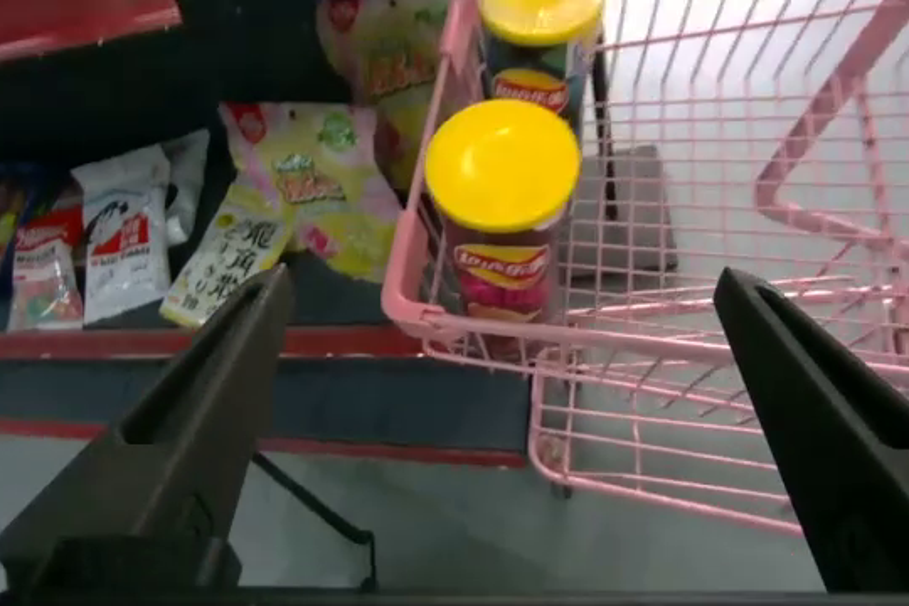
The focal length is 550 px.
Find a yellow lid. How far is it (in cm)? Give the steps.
Position in the image: (504, 154)
Endpoints: (426, 166), (579, 166)
Size in the image = 579 - 426 = 153 px
True size: about 6.7 cm
Depth = focal length * true size / size in the image = 550 * 6.7 / 153 = 24.1 cm
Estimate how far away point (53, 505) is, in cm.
6.5
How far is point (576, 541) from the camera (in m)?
0.905
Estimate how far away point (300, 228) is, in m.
0.566
